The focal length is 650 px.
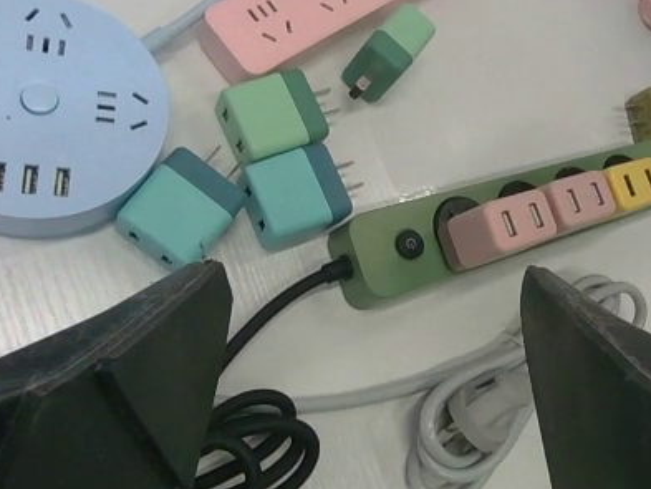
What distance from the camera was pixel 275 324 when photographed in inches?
12.95

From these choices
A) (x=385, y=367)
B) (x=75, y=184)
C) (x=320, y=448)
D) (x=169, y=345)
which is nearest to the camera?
(x=169, y=345)

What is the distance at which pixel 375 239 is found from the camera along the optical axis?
32.7cm

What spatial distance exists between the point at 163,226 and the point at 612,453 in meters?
0.24

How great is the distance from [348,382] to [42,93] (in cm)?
19.6

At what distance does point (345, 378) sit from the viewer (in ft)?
1.10

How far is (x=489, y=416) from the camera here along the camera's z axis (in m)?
0.31

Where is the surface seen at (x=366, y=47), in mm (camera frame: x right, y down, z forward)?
(23, -107, 347)

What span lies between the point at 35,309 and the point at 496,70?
0.31 meters

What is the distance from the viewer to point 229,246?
1.083 feet

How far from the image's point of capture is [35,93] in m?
0.29

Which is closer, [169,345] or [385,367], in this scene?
[169,345]

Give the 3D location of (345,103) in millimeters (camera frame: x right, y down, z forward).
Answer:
(12, -82, 375)

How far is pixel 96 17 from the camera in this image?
1.001ft

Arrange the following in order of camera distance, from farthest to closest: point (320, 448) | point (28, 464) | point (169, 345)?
point (320, 448), point (169, 345), point (28, 464)

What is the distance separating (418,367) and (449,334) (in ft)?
0.09

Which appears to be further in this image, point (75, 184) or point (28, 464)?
point (75, 184)

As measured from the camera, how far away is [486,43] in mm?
426

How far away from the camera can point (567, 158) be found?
425 mm

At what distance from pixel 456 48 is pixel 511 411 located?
23.3 cm

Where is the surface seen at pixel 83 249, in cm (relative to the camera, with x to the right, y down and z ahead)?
(-10.9, 0.2, 30.6)

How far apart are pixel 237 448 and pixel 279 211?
0.11m

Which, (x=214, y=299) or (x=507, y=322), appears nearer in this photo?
(x=214, y=299)
